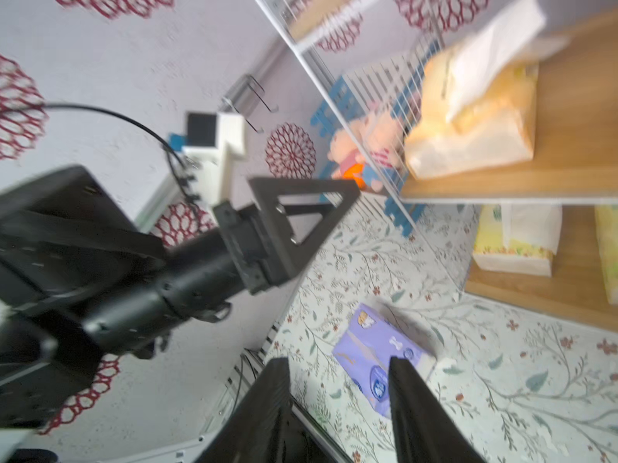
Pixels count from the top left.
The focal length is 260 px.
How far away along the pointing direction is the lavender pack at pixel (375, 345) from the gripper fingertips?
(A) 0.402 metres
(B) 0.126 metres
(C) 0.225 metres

C

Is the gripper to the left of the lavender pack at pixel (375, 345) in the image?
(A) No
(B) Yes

B

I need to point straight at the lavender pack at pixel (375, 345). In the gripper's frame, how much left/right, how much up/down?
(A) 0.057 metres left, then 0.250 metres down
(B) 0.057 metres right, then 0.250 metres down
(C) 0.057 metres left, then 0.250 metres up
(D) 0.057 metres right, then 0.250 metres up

B

